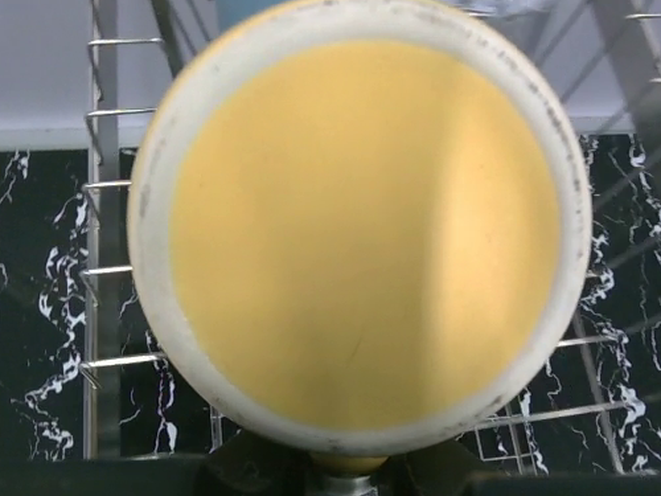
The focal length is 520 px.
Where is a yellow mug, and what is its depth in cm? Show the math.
Pixel: (358, 232)
Endpoints: (136, 290), (581, 157)
Apparent size = sqrt((581 - 136)^2 + (290 - 157)^2) = 464 px
Real size ≈ 6.4 cm
Distance from the camera = focal length * real size / apparent size = 520 * 6.4 / 464 = 7.2 cm
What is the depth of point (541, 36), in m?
0.56
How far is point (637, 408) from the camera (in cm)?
56.9
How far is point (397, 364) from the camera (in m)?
0.07
